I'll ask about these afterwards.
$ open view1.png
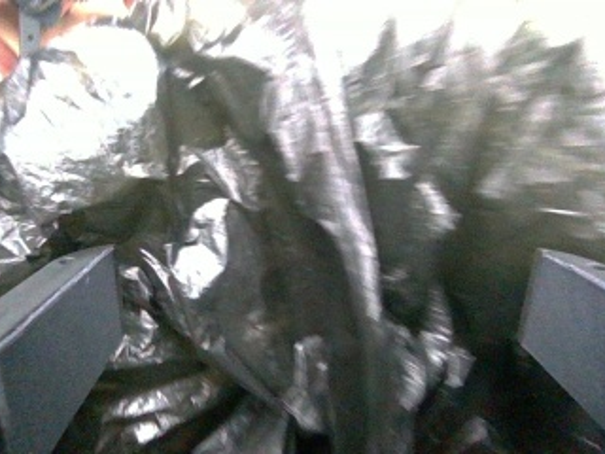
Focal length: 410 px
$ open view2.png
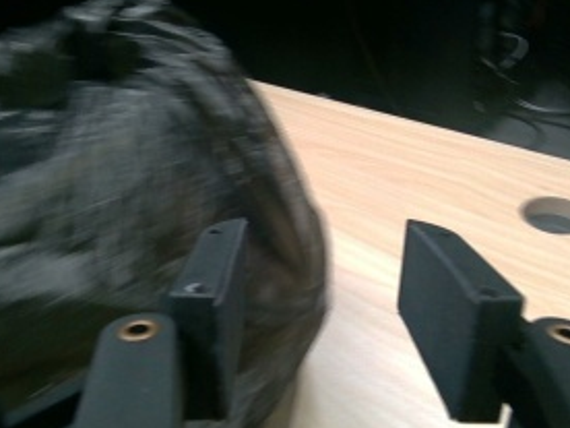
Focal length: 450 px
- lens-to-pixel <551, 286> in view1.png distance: 0.085 metres.
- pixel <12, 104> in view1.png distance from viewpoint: 0.090 metres.
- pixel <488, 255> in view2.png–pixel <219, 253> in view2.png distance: 0.300 metres.
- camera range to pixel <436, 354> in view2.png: 0.084 metres.
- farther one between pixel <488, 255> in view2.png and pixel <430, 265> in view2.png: Pixel <488, 255> in view2.png.
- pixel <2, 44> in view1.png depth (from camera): 0.227 metres.
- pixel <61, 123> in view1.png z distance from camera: 0.099 metres.
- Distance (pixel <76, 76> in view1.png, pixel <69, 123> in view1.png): 0.012 metres.
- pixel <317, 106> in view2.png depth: 0.598 metres.
